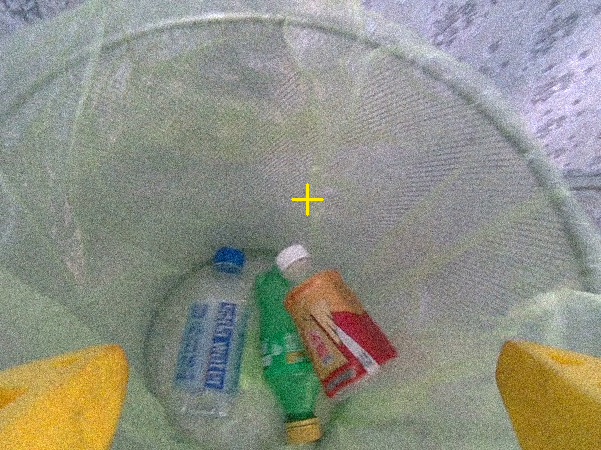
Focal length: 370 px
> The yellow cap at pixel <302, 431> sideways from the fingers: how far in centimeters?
From here, 0.5 cm to the left.
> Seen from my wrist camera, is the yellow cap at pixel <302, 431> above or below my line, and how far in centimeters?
A correction of 20.2 cm down.
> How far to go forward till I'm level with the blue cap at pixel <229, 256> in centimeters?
Approx. 26.8 cm.
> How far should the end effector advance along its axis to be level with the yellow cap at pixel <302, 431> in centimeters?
That'd be 12.3 cm.
